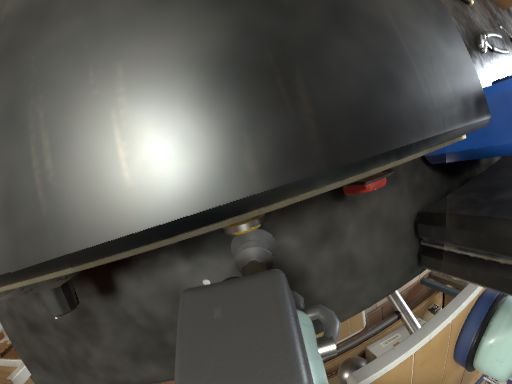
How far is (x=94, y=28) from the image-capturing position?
45 mm

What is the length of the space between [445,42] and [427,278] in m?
1.951

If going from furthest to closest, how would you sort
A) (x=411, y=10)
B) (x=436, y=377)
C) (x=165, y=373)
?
1. (x=436, y=377)
2. (x=165, y=373)
3. (x=411, y=10)

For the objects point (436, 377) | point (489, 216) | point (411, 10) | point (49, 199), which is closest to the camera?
point (49, 199)

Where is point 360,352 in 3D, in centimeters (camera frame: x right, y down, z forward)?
(60.4, 92.8, 110.1)

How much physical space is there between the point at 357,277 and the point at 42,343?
0.332m

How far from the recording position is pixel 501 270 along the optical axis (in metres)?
0.115

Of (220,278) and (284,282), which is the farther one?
(220,278)

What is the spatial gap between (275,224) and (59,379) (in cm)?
30.0

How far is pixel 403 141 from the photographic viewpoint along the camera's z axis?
61 mm

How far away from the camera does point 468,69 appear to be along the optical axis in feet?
0.236

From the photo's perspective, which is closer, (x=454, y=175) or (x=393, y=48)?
(x=393, y=48)

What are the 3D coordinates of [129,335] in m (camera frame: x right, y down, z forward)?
(-0.111, 0.126, 0.167)

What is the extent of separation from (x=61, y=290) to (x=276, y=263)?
15.9cm

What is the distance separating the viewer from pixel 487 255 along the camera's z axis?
0.131m

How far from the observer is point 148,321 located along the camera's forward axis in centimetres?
17.1

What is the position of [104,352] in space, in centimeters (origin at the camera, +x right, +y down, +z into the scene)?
(-14.2, 15.0, 16.1)

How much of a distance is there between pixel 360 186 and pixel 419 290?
186.7 centimetres

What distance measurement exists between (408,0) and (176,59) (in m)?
0.098

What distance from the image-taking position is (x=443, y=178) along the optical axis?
0.230m

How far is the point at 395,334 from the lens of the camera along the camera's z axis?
111.0cm

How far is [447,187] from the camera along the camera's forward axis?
23.2 centimetres
